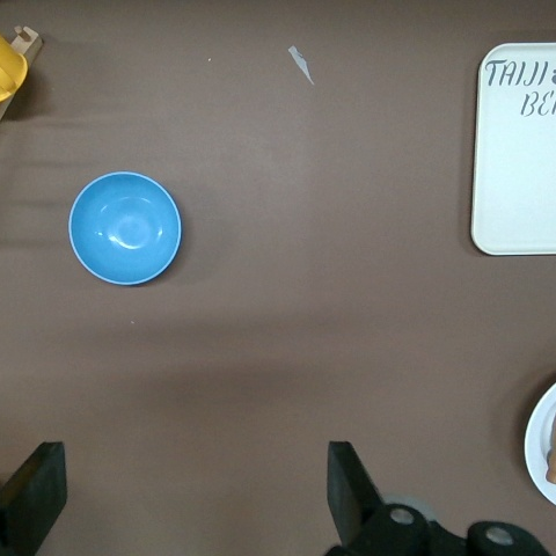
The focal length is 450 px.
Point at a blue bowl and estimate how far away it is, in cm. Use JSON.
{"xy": [126, 227], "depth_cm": 57.3}
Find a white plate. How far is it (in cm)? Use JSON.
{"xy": [539, 446], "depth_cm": 60.9}
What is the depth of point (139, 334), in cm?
60.2
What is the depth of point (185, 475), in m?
0.626
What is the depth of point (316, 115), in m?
0.571
